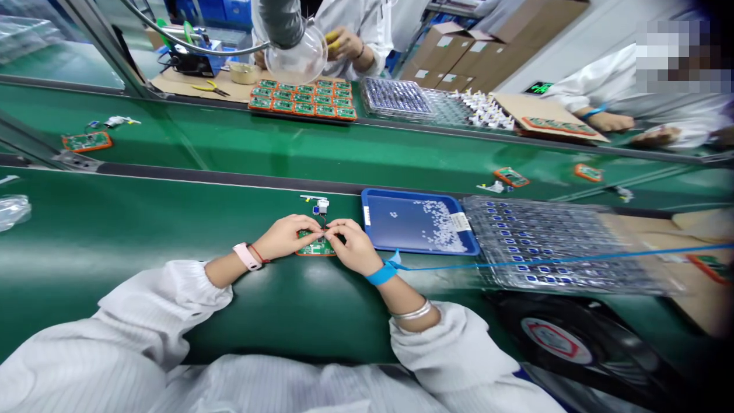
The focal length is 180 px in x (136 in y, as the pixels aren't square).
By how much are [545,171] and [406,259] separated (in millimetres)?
2847

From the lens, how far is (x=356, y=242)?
28.9cm

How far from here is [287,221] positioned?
0.261 meters

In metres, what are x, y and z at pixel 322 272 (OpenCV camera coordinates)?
(-0.075, 0.148, 0.304)

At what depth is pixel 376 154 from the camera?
0.555 m

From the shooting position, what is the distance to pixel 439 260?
16.16 inches

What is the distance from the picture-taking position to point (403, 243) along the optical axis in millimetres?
395

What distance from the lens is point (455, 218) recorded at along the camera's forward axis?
1.565 feet

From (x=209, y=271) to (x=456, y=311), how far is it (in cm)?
33.6

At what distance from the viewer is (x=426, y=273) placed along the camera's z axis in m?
0.395

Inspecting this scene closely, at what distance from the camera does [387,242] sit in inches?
14.89

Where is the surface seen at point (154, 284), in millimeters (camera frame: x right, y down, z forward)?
(-250, 128, 151)

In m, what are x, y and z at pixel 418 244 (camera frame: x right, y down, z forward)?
(0.091, 0.097, 0.409)

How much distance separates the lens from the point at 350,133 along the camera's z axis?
58.6cm

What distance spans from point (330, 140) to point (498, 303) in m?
0.644

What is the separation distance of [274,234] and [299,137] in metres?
0.603

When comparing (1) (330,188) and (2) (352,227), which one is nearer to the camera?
(2) (352,227)

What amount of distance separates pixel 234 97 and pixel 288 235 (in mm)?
584

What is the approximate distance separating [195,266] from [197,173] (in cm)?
26.3
